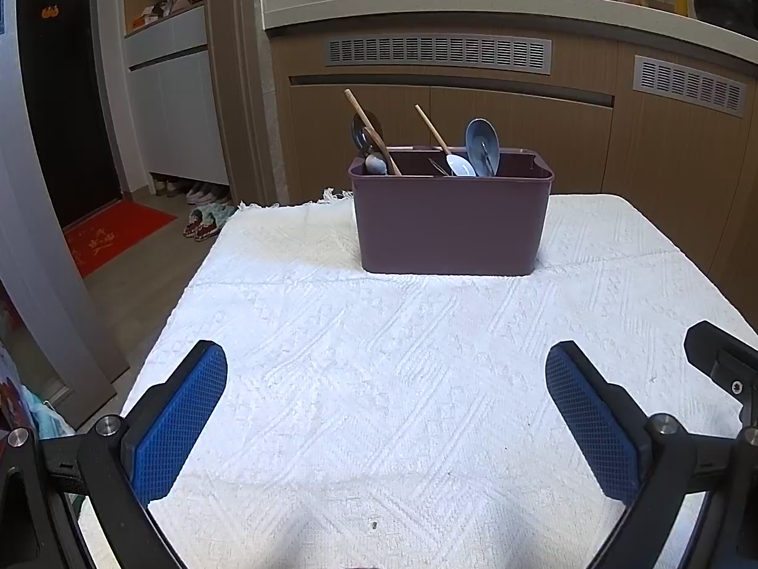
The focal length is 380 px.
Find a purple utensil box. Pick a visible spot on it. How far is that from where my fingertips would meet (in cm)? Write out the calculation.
Where the fingertips would meet: at (386, 331), depth ≈ 13.1 cm
Purple utensil box: at (424, 221), depth ≈ 34.9 cm
Forward = object depth − fingertip depth = 34.9 − 13.1 = 21.8 cm
Right of the fingertips ≈ 3.5 cm
Down from the fingertips ≈ -4.5 cm
Distance = √(forward² + right² + down²) = √(21.8² + 3.5² + (-4.5)²) = 22.5 cm
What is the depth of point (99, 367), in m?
0.737
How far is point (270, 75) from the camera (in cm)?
106.1
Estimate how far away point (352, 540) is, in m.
0.159
